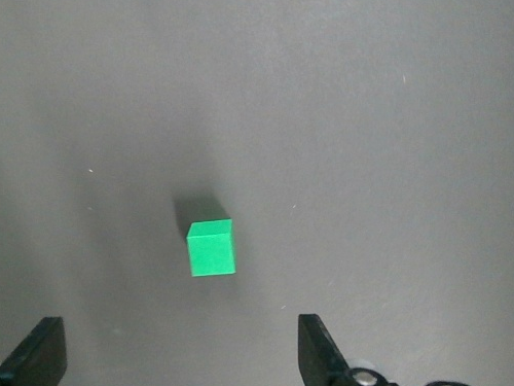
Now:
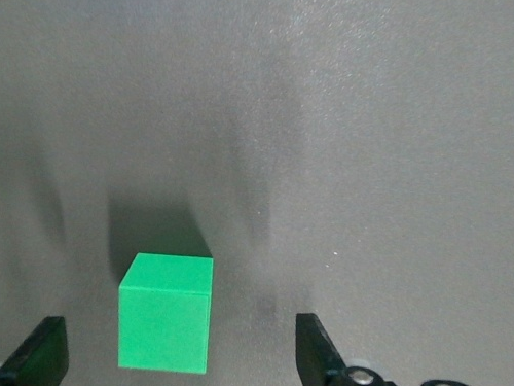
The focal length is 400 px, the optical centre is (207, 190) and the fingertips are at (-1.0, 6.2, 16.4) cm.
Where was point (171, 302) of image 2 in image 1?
[212, 240]
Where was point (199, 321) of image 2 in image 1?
[227, 247]
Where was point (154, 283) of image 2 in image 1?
[203, 233]
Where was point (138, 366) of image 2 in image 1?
[201, 274]
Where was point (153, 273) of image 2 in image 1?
[202, 229]
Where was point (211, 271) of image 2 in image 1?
[230, 224]
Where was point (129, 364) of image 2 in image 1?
[197, 274]
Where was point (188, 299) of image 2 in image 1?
[220, 238]
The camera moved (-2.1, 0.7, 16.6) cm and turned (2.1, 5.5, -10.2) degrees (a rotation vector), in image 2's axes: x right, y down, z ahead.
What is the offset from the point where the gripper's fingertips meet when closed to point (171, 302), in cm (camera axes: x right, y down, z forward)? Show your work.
Same point in image 1: (212, 240)
Lens distortion: small
With the camera's turn undone = (212, 240) rotated by (-2.1, -5.5, 10.2) degrees = (163, 252)
Disparity in y = 252 − 302 = -50 px
Pixels from centre = 252 − 190 = 62 px
Depth = (focal length × move down − pixels from centre × move ahead) ÷ disparity = (400 × 0.7 − 62 × 16.6) ÷ (-50) = (280 − 1029.2) ÷ (-50) = -749.2 ÷ (-50) = 15.0 cm
Right of the camera = (x − centre x) × depth ÷ focal length = (171 − 207) × 15.0 ÷ 400 = -1.4 cm
Down from the camera = (y − centre y) × depth ÷ focal length = (302 − 190) × 15.0 ÷ 400 = 4.2 cm
From the fingertips = (right, down, depth) − fingertips = (-1.4, 4.2, 15.0) − (-1.0, 6.2, 16.4) = (-0.4, -2.0, -1.4) cm
Would closing now pinch that exact spot? no
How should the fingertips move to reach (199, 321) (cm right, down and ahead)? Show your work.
Same point in image 1: (227, 247)
Lens distortion: small
With the camera's turn undone = (227, 247) rotated by (-2.1, -5.5, 10.2) degrees = (177, 261)
Disparity in y = 261 − 321 = -60 px
Pixels from centre = 261 − 190 = 71 px
Depth = (focal length × move down − pixels from centre × move ahead) ÷ disparity = (400 × 0.7 − 71 × 16.6) ÷ (-60) = (280 − 1178.6) ÷ (-60) = -898.6 ÷ (-60) = 15.0 cm
Right of the camera = (x − centre x) × depth ÷ focal length = (199 − 207) × 15.0 ÷ 400 = -0.3 cm
Down from the camera = (y − centre y) × depth ÷ focal length = (321 − 190) × 15.0 ÷ 400 = 4.9 cm
From the fingertips = (right, down, depth) − fingertips = (-0.3, 4.9, 15.0) − (-1.0, 6.2, 16.4) = (0.7, -1.3, -1.4) cm
Would closing now pinch that exact spot? maybe
